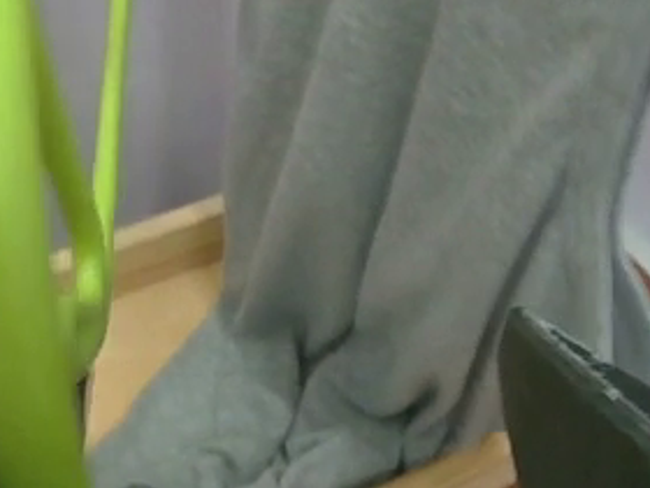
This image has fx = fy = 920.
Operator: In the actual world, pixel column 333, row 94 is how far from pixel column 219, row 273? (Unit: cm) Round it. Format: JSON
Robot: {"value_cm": 25}
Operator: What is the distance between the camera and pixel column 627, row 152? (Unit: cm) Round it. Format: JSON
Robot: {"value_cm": 28}
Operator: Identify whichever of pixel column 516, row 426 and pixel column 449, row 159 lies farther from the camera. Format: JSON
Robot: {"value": "pixel column 449, row 159"}
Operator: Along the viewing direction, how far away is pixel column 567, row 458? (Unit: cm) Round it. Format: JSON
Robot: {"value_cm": 12}
